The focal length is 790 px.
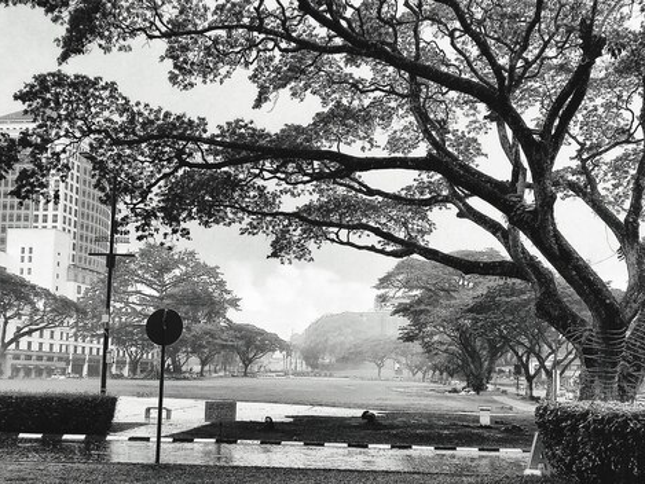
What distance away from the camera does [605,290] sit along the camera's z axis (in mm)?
15282

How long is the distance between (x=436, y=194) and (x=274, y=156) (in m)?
7.30

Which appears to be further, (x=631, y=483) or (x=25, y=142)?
(x=25, y=142)

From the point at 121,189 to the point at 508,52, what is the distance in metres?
9.41

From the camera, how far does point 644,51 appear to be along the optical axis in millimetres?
16436

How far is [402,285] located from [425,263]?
275 cm

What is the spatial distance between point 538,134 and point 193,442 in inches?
380

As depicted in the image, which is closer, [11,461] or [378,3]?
[11,461]

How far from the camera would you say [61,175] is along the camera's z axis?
14.0 meters

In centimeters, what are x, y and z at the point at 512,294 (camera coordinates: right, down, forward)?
(1045, 291, 4323)

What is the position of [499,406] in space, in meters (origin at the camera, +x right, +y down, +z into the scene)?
(9.14, 8.47, 40.49)

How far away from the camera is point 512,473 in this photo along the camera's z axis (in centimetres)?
1261

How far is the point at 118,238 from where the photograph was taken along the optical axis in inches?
793

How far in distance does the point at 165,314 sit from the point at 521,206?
6552mm

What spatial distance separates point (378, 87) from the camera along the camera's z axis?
1848cm

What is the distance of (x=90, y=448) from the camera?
15537 mm

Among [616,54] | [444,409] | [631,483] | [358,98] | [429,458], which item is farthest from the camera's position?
[444,409]

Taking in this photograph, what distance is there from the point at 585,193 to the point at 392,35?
6.20m

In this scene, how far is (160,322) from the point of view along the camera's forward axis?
42.6ft

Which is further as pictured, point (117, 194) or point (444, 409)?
point (444, 409)

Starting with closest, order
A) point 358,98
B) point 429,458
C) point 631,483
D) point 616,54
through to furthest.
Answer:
1. point 631,483
2. point 616,54
3. point 429,458
4. point 358,98

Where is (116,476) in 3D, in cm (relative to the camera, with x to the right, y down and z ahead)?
(-283, 322, 1096)

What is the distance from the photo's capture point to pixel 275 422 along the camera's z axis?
2320 cm
